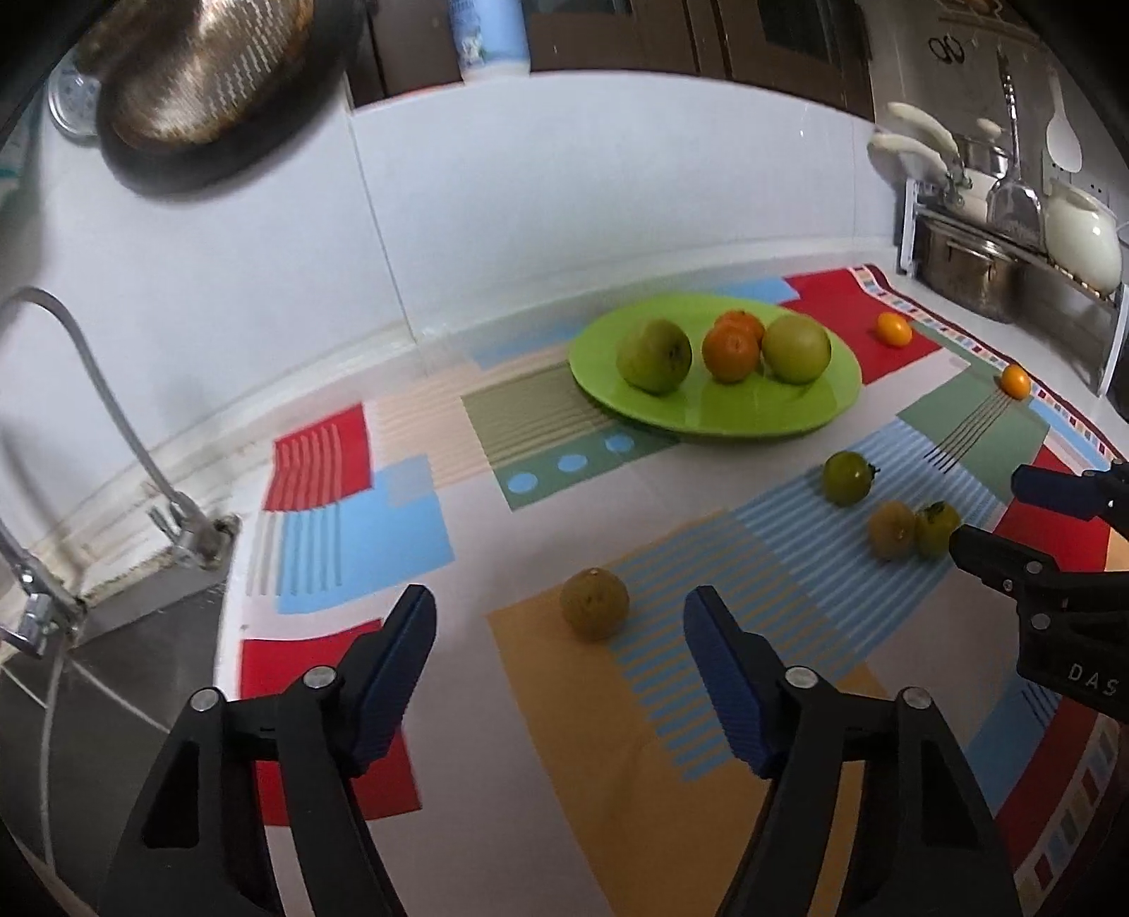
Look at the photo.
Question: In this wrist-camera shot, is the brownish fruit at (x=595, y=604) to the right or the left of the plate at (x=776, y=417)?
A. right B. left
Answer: B

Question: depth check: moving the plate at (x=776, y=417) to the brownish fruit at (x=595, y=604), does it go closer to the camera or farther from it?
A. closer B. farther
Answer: A

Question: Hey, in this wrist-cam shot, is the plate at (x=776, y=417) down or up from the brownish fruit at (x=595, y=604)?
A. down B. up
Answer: B

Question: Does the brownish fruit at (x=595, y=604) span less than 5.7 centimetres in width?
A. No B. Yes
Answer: B

